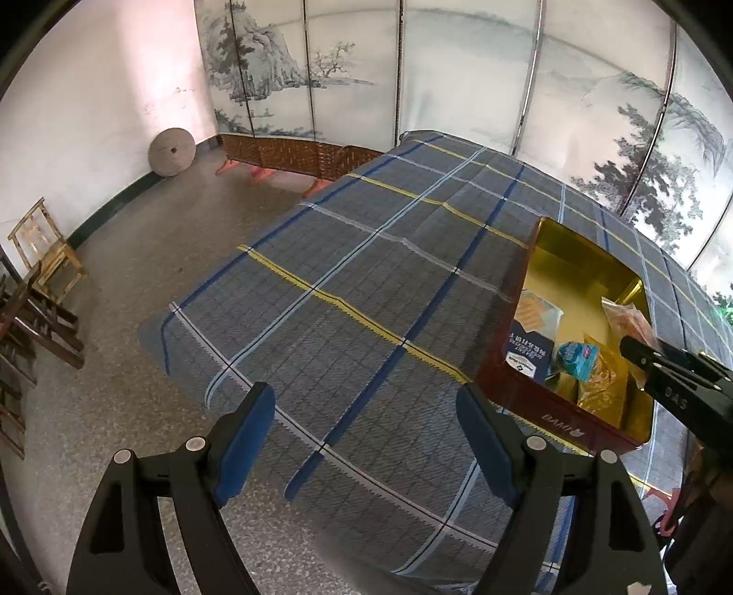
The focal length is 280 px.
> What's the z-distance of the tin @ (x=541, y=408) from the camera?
Seen from the camera, the tin @ (x=541, y=408) lies at a depth of 6.8 in.
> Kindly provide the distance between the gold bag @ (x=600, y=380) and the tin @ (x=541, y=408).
The 3D distance between the gold bag @ (x=600, y=380) and the tin @ (x=541, y=408) comes to 3.5 in.
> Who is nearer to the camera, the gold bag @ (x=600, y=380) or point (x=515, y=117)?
Of the two, the gold bag @ (x=600, y=380) and point (x=515, y=117), the one nearest the camera is the gold bag @ (x=600, y=380).
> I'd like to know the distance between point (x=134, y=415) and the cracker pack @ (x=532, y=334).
Taking depth into account, point (x=134, y=415) and the cracker pack @ (x=532, y=334) are 46.6 in apart.
